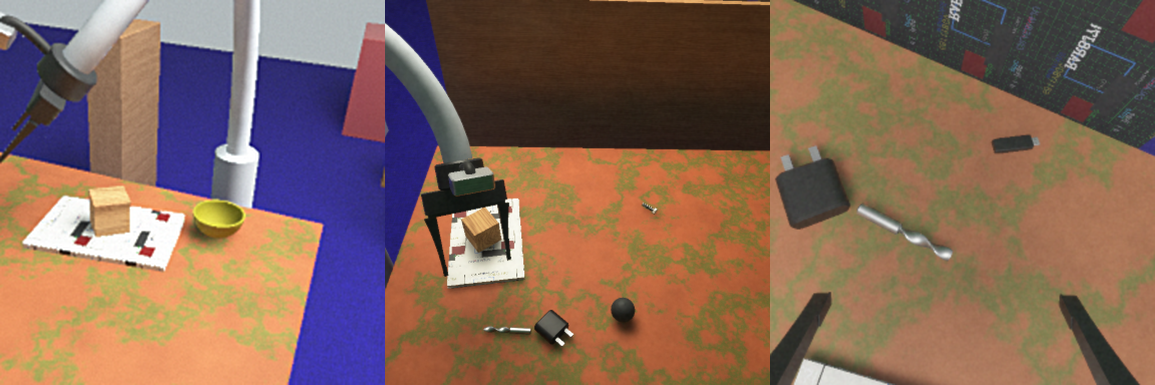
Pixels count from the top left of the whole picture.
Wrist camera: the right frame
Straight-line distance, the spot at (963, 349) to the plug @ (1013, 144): 7 inches.
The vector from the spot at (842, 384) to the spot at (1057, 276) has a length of 7 inches.
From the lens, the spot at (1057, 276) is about 12 inches away.
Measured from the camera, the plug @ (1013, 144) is 13 inches away.
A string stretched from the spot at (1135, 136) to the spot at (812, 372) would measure 20 inches.
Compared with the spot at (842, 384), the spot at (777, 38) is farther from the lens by 4 inches.
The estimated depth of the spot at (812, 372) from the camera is 9 inches.
